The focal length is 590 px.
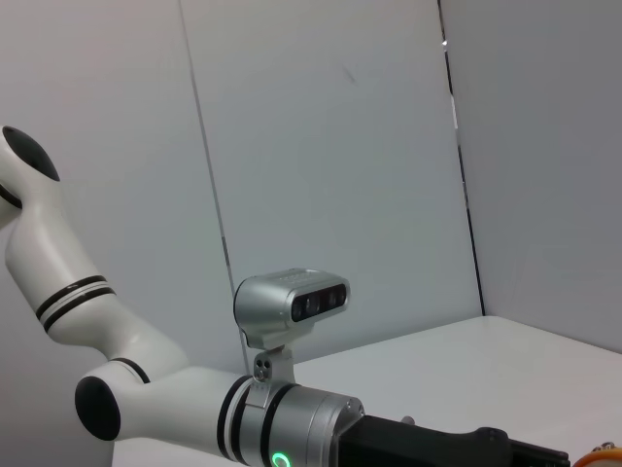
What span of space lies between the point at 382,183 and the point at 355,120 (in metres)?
0.113

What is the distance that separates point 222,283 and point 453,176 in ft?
1.407

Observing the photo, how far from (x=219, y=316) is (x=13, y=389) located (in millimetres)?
307

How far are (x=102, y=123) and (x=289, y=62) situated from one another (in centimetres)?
29.8

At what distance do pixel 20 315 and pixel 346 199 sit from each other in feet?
1.695

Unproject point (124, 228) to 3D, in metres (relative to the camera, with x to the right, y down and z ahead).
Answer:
(-0.288, -0.010, 0.885)

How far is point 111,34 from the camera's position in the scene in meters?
0.864

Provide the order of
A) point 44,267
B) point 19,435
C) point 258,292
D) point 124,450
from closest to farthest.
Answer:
point 258,292 < point 44,267 < point 124,450 < point 19,435

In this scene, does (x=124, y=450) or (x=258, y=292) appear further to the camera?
(x=124, y=450)

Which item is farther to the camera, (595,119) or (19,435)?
(19,435)

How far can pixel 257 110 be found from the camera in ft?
3.035

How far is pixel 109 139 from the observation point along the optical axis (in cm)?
87.2

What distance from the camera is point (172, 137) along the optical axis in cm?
89.3

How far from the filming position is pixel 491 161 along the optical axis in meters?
0.930

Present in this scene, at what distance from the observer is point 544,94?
31.02 inches

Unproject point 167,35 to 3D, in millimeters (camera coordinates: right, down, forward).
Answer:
(-223, -297, 883)

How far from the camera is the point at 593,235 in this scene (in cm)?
75.7

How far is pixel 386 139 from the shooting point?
38.50 inches

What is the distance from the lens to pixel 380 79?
3.177 ft

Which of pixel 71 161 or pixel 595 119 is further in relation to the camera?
pixel 71 161

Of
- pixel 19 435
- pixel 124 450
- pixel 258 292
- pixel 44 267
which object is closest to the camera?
pixel 258 292

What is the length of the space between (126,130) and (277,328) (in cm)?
58.9

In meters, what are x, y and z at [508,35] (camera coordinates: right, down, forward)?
(0.268, -0.280, 0.833)
